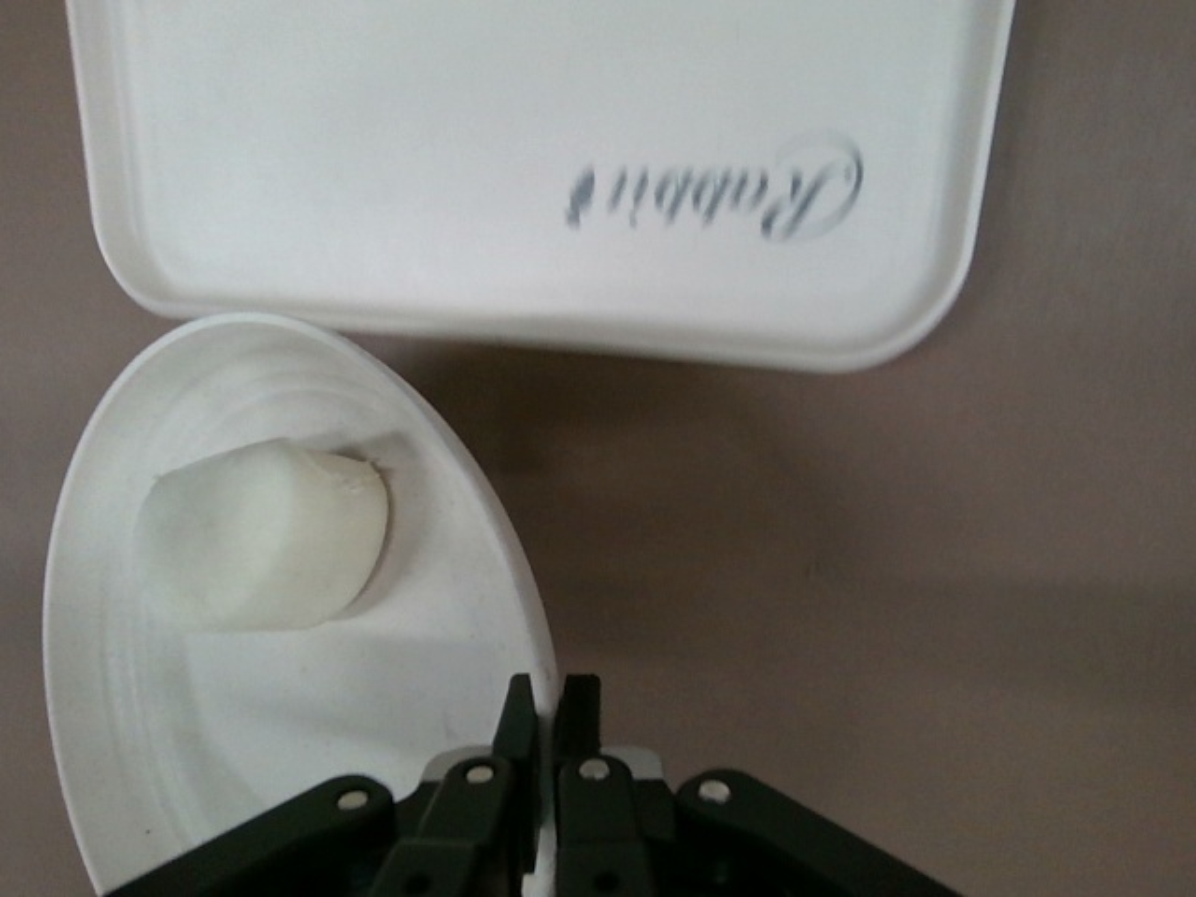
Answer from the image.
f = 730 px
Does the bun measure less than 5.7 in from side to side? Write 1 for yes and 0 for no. 1
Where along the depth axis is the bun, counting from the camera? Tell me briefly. Depth: 7.2 in.
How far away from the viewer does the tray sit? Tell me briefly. Roughly 8.7 in from the viewpoint.
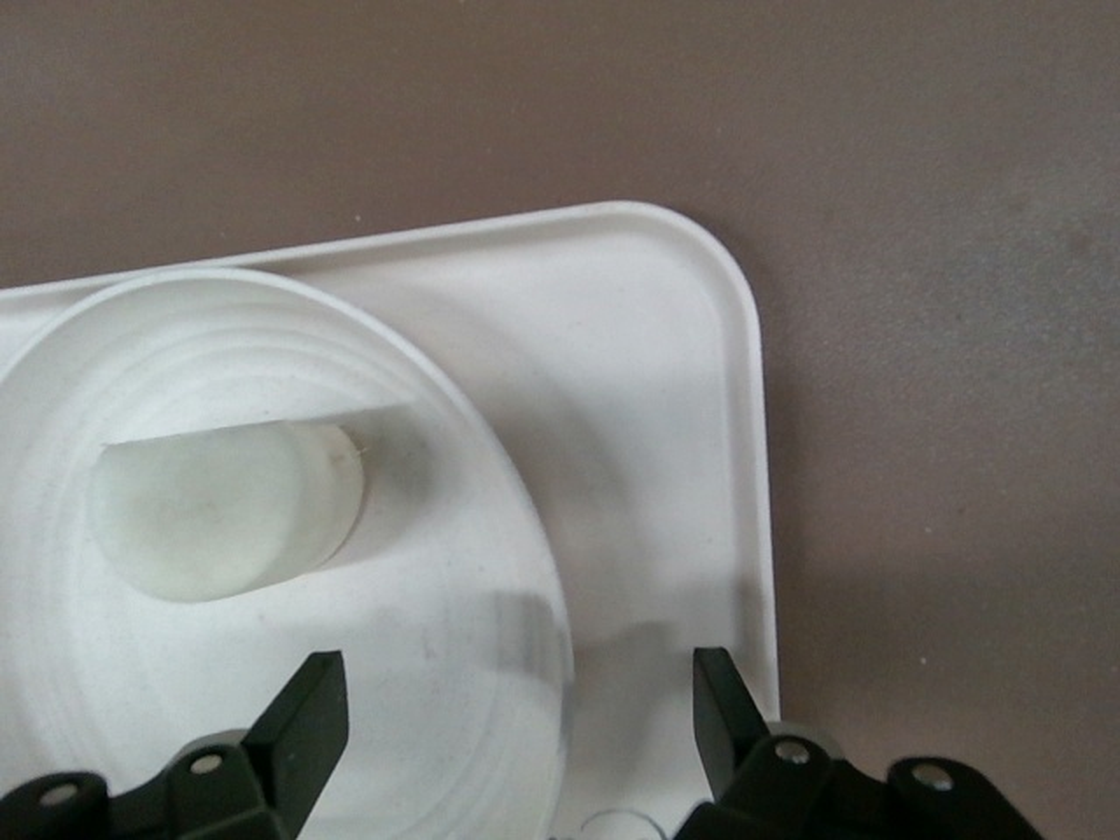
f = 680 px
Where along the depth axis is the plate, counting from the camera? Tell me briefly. Depth: 7.5 in.
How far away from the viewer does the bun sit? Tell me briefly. Roughly 6.0 in from the viewpoint.
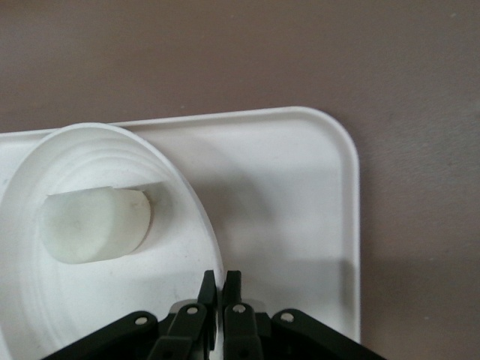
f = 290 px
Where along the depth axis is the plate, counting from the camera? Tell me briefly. Depth: 7.2 in.
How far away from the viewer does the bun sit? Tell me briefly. Roughly 6.1 in from the viewpoint.
